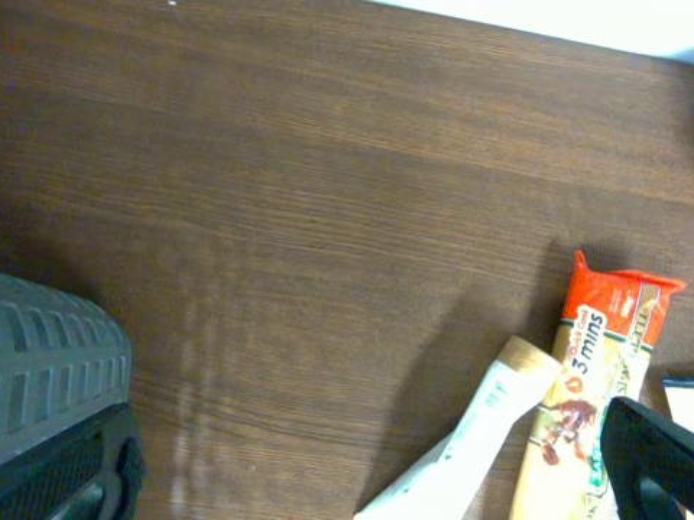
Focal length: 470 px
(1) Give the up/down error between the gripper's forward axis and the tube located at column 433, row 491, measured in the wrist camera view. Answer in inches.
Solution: About 11.1 inches down.
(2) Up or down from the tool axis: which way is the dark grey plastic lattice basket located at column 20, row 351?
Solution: You'd move down.
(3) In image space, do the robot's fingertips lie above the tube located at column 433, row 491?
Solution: Yes.
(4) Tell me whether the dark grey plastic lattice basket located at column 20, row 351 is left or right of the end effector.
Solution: I'd say left.
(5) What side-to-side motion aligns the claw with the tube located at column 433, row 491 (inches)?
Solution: About 2.0 inches to the right.
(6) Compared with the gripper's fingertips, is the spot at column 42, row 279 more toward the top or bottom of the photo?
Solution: The spot at column 42, row 279 is nearer the top of the photo than the gripper's fingertips.
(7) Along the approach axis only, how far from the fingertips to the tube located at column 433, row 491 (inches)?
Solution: About 8.0 inches, forward only.
